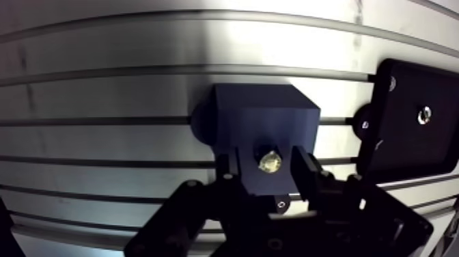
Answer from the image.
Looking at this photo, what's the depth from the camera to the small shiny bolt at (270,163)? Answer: 7 in
